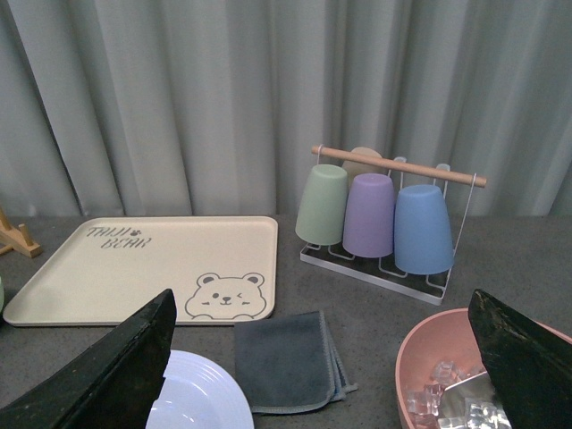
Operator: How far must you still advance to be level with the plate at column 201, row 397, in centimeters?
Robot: 14.9 cm
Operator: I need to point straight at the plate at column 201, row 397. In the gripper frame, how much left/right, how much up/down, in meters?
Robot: 0.097 m to the left and 0.275 m down
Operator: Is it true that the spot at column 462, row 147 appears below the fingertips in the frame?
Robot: no
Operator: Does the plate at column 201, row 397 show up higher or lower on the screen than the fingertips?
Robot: lower
